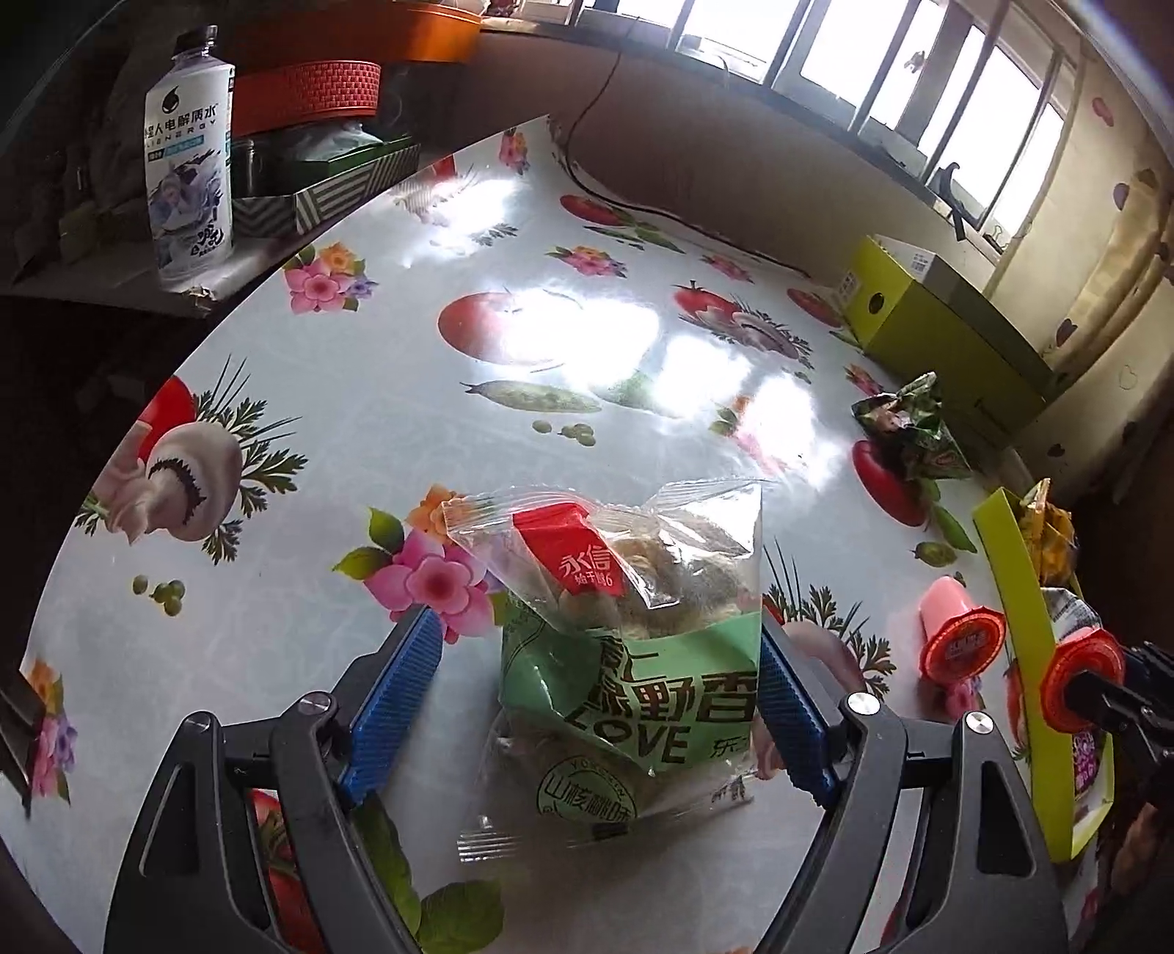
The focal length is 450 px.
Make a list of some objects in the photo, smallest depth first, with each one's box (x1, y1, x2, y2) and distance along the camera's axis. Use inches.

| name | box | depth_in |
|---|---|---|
| green snack packet | [445, 481, 761, 823] | 3.3 |
| striped box | [233, 143, 420, 238] | 9.2 |
| green snack packet | [852, 371, 971, 480] | 9.2 |

